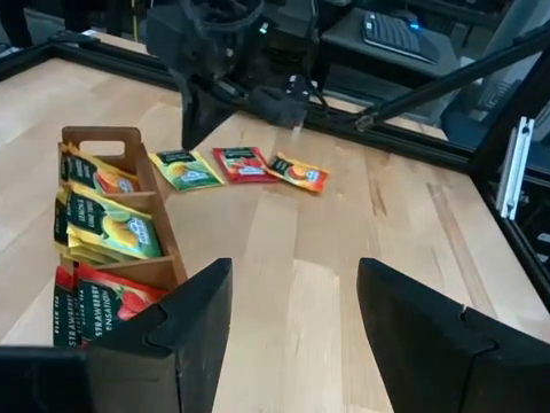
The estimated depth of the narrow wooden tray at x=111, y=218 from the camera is 11 in.
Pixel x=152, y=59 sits 25 in from the camera.
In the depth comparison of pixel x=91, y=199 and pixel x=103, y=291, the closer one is pixel x=103, y=291.
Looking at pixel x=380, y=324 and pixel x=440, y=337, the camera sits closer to pixel x=440, y=337.
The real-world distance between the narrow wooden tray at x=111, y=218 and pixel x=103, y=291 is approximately 3 in.
